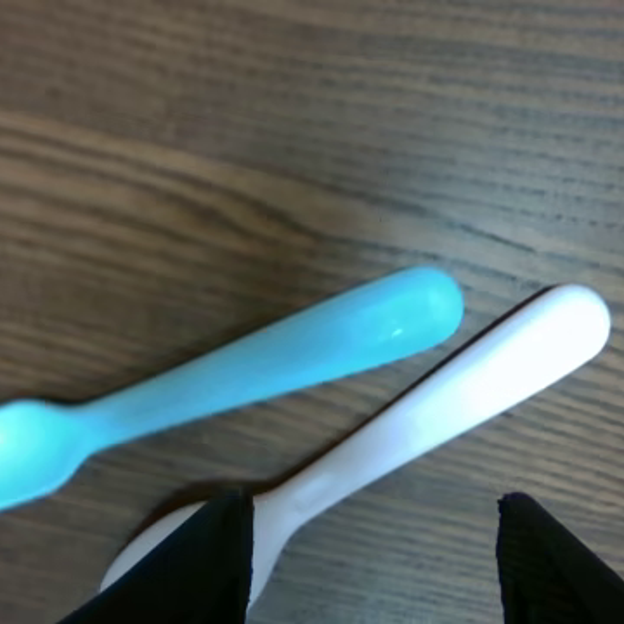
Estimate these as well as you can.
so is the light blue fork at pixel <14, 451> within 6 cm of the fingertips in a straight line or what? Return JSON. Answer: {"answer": false}
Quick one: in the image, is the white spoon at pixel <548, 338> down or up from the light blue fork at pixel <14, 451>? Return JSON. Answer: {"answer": "up"}
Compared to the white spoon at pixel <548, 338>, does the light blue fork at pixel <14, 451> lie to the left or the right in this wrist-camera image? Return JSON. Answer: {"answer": "left"}
